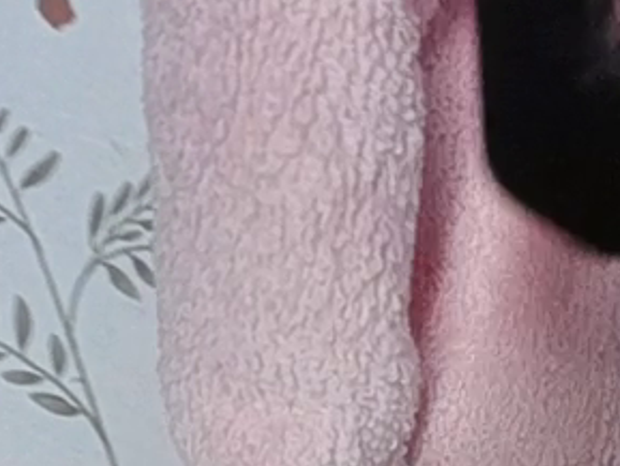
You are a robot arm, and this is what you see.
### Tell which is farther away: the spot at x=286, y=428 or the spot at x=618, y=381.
The spot at x=618, y=381.

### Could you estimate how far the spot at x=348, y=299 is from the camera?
83 millimetres.

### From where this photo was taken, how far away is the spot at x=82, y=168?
114 millimetres.

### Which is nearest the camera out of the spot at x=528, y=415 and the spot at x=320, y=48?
The spot at x=320, y=48.

